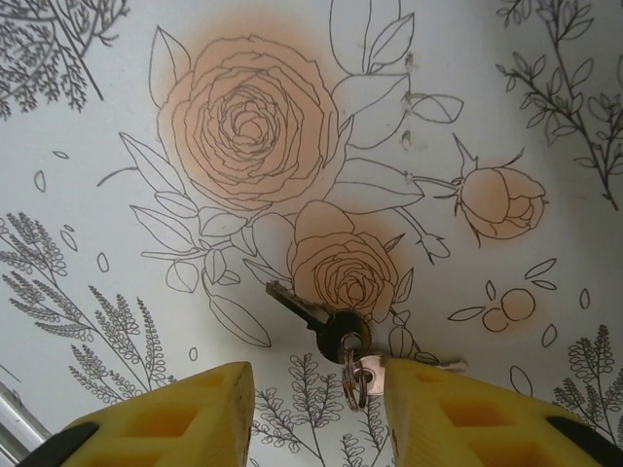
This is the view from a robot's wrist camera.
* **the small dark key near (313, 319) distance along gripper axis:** 0.9 cm
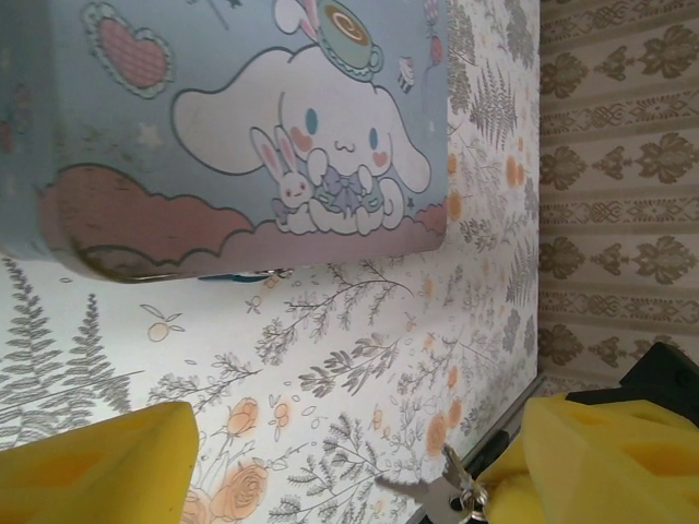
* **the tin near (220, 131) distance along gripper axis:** 4.4 cm
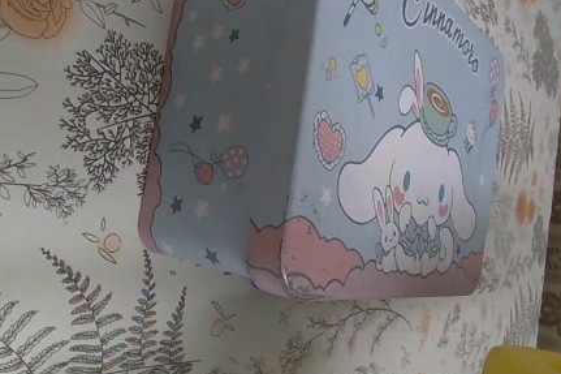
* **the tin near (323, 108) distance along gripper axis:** 8.0 cm
